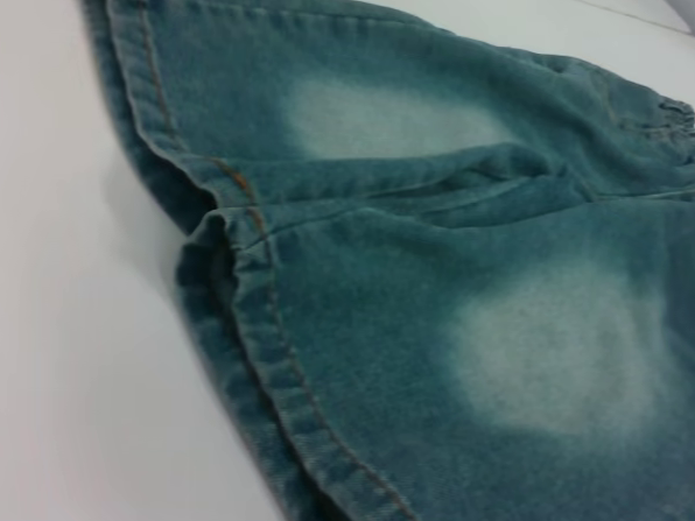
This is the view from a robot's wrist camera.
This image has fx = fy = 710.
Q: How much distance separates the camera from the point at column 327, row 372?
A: About 24.6 centimetres.
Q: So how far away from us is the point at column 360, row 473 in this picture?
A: Roughly 23.0 centimetres.
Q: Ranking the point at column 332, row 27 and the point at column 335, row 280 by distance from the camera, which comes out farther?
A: The point at column 332, row 27 is farther.
